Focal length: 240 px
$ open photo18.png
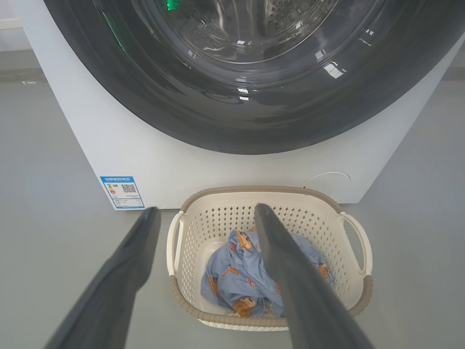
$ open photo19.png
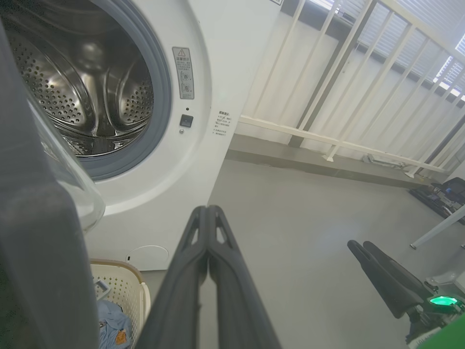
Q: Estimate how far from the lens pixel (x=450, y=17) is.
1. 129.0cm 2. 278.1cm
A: 1
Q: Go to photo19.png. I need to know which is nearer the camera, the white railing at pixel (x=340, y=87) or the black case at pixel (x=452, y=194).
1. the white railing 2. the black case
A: 1
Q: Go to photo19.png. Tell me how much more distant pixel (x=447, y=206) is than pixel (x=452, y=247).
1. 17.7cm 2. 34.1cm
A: 2
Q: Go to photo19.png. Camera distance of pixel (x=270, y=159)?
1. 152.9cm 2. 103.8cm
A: 1
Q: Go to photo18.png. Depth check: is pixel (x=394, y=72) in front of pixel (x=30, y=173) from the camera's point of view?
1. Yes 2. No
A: 1
